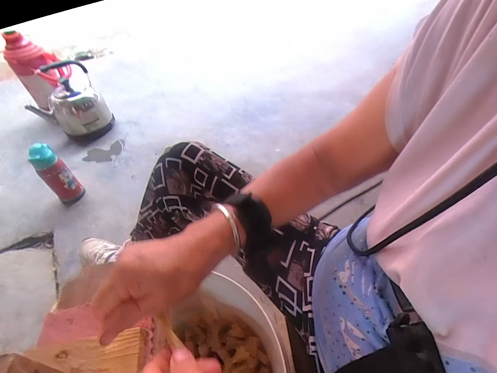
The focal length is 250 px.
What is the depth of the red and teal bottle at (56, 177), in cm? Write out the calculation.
Edges: (31, 146), (79, 200)
Actual span ≈ 23.9 cm
Span in pixels = √((79 − 31)² + (200 − 146)²) = 72 px
Depth = focal length × actual span / span in pixels = 250 × 23.9 / 72 = 83.0 cm
